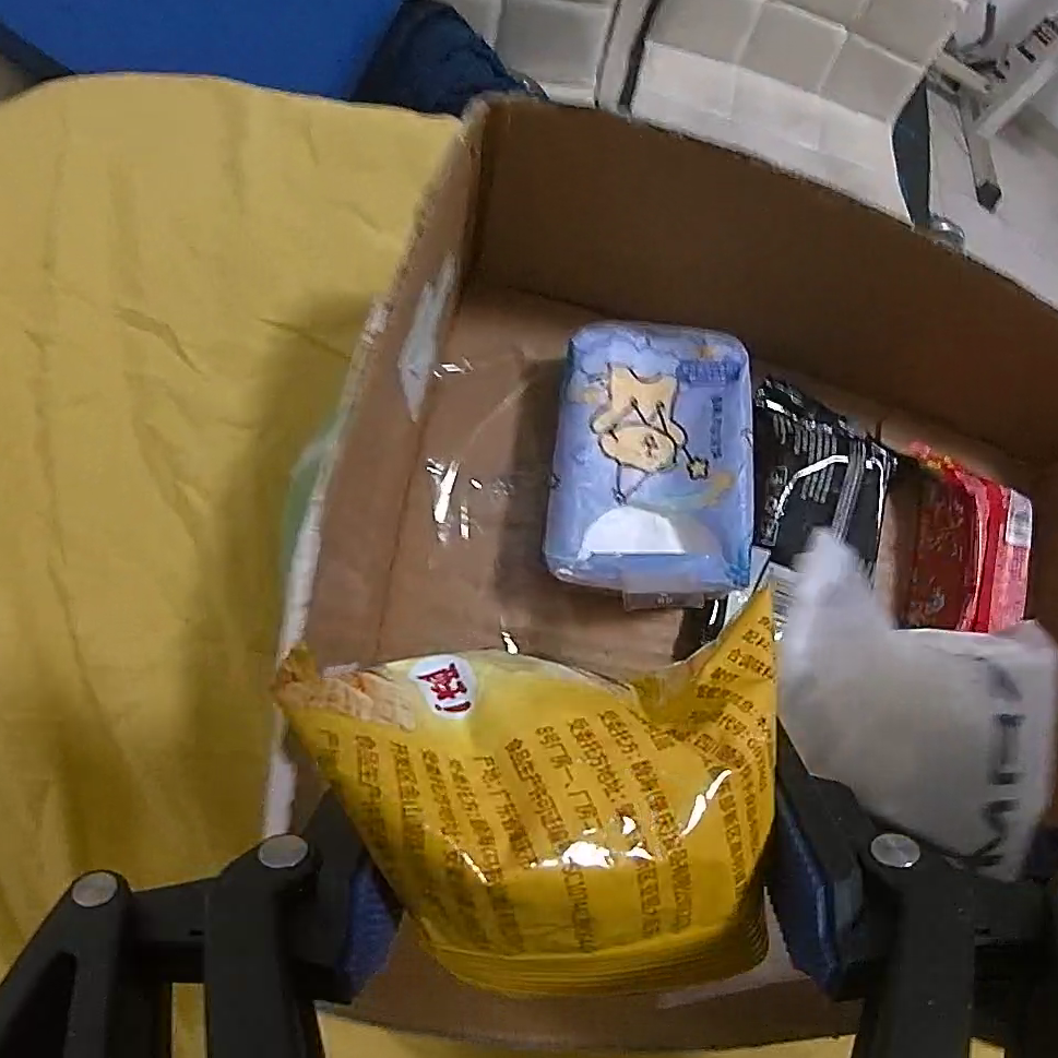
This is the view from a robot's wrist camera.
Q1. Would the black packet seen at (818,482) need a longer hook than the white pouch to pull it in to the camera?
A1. yes

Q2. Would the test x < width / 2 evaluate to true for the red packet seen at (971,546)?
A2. no

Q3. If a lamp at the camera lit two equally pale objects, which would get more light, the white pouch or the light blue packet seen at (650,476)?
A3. the white pouch

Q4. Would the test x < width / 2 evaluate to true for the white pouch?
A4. no

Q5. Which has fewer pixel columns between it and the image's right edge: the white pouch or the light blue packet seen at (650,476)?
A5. the white pouch

